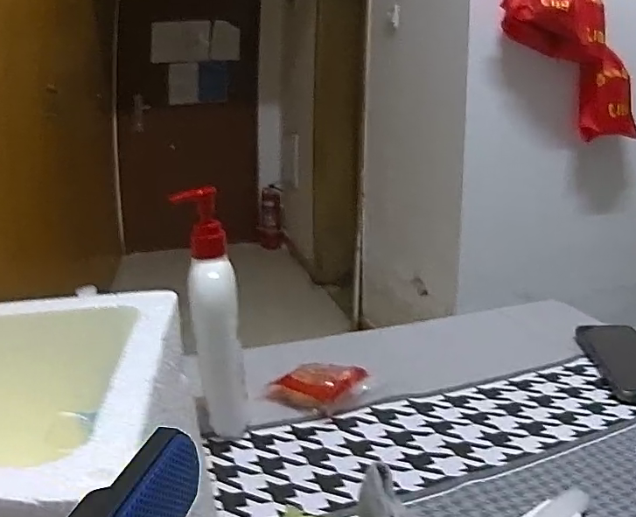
* **deeper of the spot at [113, 229] and the spot at [445, 502]:** spot at [113, 229]
* **deeper of the spot at [575, 121] and the spot at [303, 10]:** spot at [303, 10]
* **deeper of the spot at [591, 21] and the spot at [158, 460]:** spot at [591, 21]
* **distance from camera to the spot at [484, 141] (centimetres):** 141
* **dist the spot at [303, 10] to the spot at [113, 229] (centimetres):** 185
